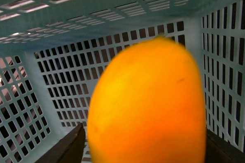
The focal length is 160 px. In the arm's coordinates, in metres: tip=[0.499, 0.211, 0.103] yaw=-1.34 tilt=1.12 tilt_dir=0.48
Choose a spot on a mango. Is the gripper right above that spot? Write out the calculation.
Mango: pixel (147, 113)
Where the gripper would land: (135, 126)
Error right in the image ≈ 0.016 m
Error up in the image ≈ -0.005 m, after correcting for the viewing angle (in raw pixels, the point is above the landing spot)
Image right, in the arm's axes = (cos(yaw), sin(yaw)) = (cos(-1.34), sin(-1.34)) = (0.229, -0.973)
Image up, in the arm's axes = (-sin(yaw), cos(yaw)) = (0.973, 0.229)
Move = error right × image right + error up × image up = 0.016 × (0.229, -0.973) + (-0.005) × (0.973, 0.229) = (-0.001, -0.017) m
Goal = tip + move = (0.499, 0.211) + (-0.001, -0.017) = (0.498, 0.194) m
Distance to move = √((-0.001)² + (-0.017)²) = 0.017 m
Lined up (within 0.02 m)? 0.017 < 0.02, so yes
